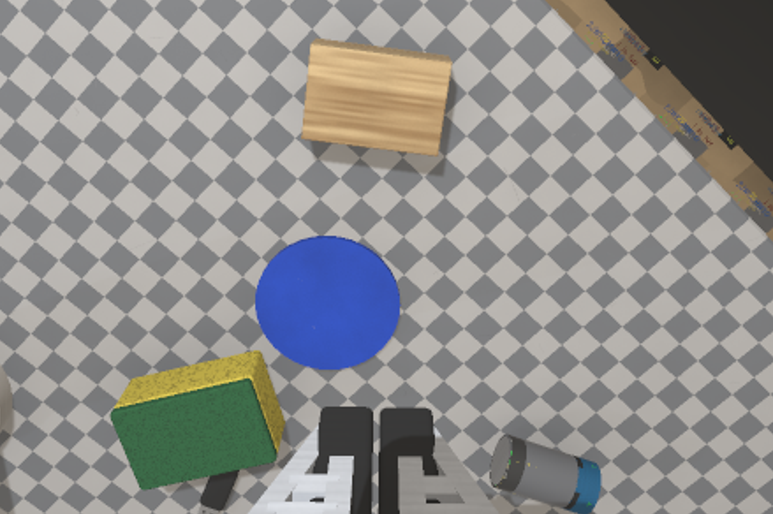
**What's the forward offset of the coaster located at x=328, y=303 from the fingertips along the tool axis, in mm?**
The coaster located at x=328, y=303 is 321 mm ahead.

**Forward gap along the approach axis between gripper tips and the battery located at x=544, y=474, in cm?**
29.0 cm or so.

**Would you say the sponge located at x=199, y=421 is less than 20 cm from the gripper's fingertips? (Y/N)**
N

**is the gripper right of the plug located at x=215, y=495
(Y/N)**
Y

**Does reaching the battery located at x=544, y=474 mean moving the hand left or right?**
From what I can see, right.

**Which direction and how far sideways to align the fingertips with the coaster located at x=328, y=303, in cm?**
It comes to 3.3 cm left.

